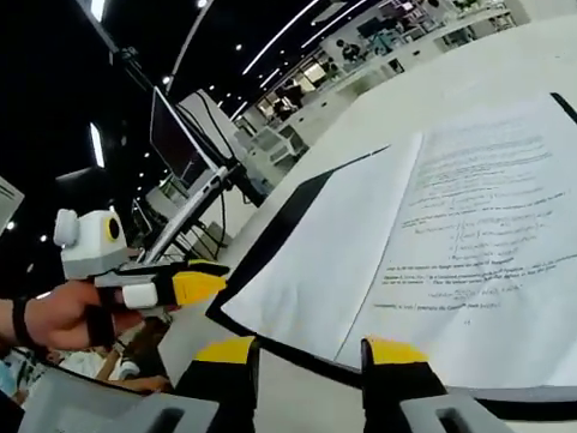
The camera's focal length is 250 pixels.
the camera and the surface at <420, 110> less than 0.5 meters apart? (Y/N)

Y.

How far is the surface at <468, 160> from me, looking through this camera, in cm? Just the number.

18.2

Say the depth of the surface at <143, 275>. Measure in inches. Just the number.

9.8

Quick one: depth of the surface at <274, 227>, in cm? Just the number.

43.4

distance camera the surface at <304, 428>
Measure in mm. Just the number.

116

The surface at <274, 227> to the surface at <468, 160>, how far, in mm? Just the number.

320

